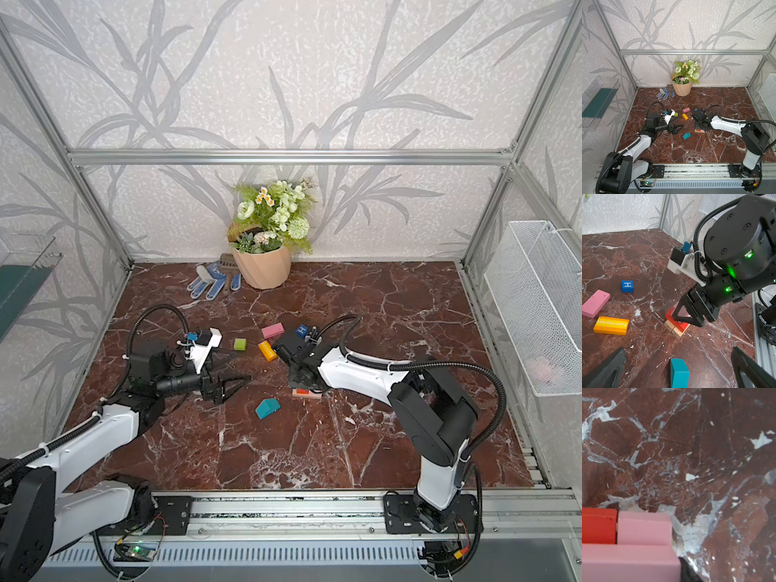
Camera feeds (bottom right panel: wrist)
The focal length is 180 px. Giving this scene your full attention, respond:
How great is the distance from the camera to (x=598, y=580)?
7.9cm

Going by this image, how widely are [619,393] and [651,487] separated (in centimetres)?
6.5

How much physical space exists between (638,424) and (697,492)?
59 millimetres

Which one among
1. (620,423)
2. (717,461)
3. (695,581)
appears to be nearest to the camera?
(695,581)

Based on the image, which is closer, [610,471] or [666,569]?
[666,569]

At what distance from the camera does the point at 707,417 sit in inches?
5.25

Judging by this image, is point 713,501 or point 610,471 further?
point 713,501

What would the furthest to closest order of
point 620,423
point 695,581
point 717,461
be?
point 717,461 → point 620,423 → point 695,581

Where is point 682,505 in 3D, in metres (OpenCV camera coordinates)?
(0.001, 0.013, 0.138)

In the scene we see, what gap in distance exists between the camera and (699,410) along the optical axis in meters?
0.131

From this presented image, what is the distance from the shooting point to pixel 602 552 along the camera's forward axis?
0.084 meters

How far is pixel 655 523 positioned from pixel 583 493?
5.5cm

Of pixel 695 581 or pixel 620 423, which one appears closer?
pixel 695 581

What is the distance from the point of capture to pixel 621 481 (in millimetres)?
124

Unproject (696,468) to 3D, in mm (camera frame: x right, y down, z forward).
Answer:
(10, -11, 137)

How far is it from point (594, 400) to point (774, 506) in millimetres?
138

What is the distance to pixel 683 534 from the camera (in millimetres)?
141

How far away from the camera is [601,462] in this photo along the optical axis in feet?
0.389

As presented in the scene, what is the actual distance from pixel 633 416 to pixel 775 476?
101 millimetres

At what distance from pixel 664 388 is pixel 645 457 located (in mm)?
46

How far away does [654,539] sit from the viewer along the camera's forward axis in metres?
0.106

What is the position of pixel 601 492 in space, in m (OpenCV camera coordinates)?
(-0.053, 0.006, 0.122)

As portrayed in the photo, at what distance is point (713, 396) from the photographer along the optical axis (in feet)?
0.434
